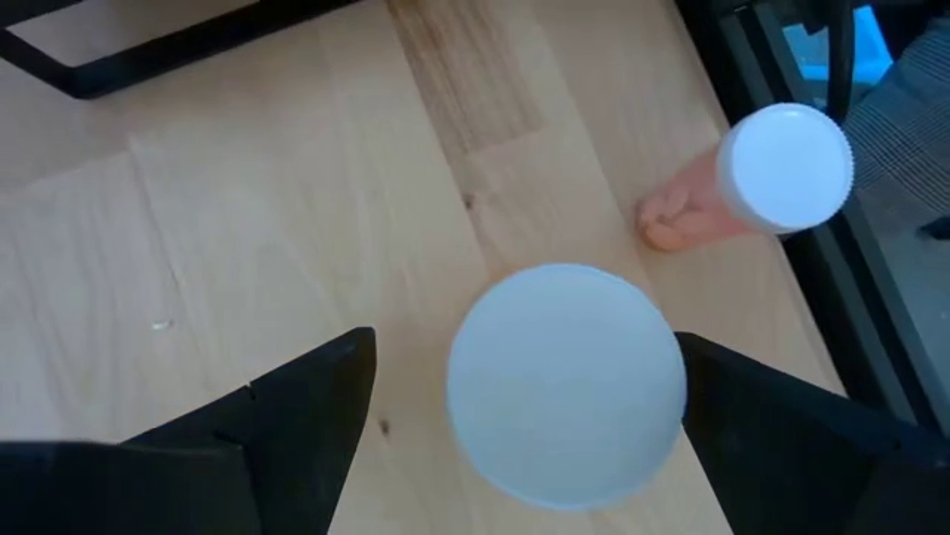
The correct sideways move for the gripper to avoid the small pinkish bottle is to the left.
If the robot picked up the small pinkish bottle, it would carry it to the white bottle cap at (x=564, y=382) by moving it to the left in the frame.
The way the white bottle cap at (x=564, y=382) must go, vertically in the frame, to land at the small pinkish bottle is up.
